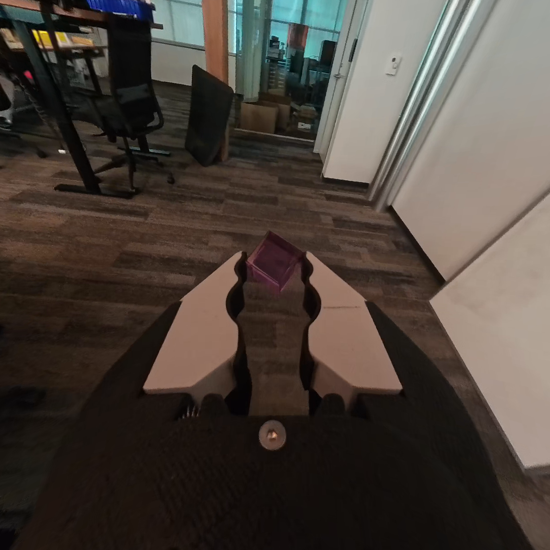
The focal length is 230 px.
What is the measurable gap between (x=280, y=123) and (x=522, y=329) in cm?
428.6

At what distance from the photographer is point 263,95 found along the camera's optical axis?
3923mm

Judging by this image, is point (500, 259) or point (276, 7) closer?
point (500, 259)

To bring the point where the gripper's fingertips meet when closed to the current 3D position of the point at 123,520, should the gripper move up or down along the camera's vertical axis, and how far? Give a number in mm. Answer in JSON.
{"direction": "down", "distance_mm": 55}

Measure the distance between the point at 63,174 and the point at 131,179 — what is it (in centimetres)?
69.1

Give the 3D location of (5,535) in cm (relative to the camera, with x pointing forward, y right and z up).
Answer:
(63.8, -74.5, -72.1)

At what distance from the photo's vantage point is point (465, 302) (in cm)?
126.8

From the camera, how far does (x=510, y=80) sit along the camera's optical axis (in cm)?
129.0

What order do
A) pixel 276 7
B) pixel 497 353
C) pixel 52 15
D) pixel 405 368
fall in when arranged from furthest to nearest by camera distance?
pixel 276 7 → pixel 52 15 → pixel 497 353 → pixel 405 368

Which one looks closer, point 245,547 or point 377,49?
point 245,547

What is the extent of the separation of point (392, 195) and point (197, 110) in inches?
85.96

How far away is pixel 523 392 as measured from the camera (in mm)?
954

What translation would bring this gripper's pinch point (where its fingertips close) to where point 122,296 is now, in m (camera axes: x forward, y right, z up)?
(1.088, -0.820, -0.131)

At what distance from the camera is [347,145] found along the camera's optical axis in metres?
2.424

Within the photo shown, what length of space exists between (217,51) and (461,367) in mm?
3043

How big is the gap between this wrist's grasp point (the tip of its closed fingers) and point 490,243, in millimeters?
1706

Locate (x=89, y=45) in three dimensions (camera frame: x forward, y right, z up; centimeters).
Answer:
(342.4, -275.6, 340.6)

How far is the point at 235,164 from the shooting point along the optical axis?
2.756 meters

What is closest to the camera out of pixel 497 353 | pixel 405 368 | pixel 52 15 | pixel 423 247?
pixel 405 368

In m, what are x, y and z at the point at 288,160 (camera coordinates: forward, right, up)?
(3.087, 0.174, 1.527)

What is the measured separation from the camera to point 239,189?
2.303 meters

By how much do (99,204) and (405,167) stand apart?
8.507 feet

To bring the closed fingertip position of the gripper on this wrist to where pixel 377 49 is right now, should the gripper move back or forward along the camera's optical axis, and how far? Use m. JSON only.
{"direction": "forward", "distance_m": 1.765}

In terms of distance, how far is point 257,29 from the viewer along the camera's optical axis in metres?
4.951

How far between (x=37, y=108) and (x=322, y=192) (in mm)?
2494

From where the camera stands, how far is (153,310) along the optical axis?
1.207 meters

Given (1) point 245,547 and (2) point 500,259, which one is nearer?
(1) point 245,547
